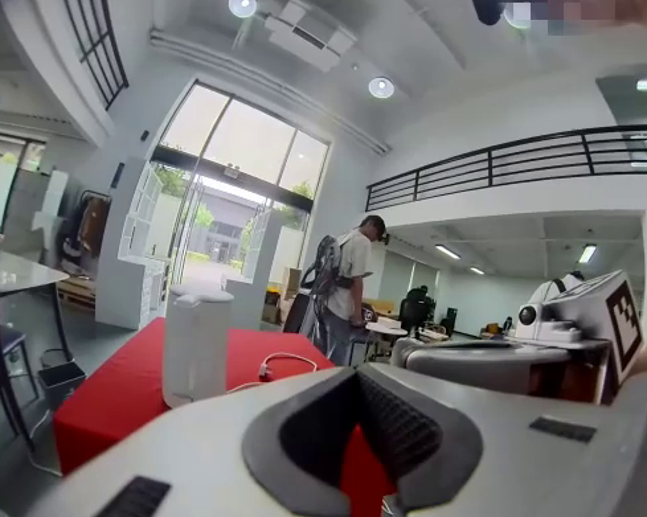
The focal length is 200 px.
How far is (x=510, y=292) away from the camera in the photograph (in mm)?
4363

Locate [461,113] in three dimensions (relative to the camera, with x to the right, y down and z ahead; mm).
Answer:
(2369, -2678, 2630)

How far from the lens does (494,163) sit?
2.08 metres

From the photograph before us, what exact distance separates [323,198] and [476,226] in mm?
2859

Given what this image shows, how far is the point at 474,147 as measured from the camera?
93.32 inches

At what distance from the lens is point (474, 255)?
4062 millimetres

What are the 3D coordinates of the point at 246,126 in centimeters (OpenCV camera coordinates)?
(-151.1, -252.4, 338.8)

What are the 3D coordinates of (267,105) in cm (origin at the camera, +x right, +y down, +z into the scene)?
(-114.3, -297.9, 335.2)

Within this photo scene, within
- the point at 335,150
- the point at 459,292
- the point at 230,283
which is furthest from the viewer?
the point at 459,292

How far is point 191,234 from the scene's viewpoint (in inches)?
125.47

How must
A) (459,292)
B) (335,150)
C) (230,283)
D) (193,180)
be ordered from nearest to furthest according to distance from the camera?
(230,283)
(193,180)
(335,150)
(459,292)

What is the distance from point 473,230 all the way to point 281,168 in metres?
3.72

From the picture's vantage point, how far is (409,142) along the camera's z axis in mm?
3642

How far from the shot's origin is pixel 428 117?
329.4cm

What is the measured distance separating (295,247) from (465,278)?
558.8 cm

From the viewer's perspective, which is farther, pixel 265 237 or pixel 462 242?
pixel 462 242

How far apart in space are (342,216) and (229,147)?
2.55 metres

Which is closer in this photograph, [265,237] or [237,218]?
[265,237]

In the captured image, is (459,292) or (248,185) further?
(459,292)

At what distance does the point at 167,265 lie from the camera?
2731mm

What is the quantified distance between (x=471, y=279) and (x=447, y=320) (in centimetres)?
158.3

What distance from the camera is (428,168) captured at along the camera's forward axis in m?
3.08

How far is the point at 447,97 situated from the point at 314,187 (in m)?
3.27
